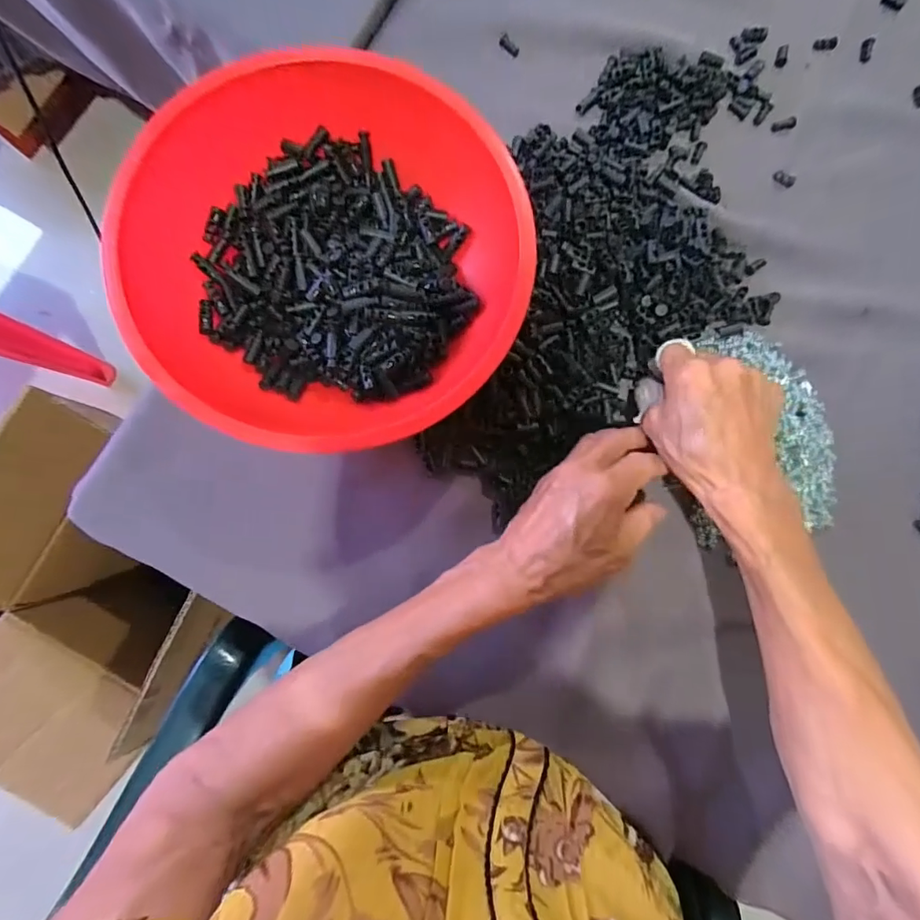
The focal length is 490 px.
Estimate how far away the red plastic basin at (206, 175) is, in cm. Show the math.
Edge pixels: (101, 251), (536, 251)
Real size ~ 29.5 cm
Size in pixels = 536 - 101 = 435 px
Depth = focal length * real size / size in pixels = 490 * 29.5 / 435 = 33.2 cm
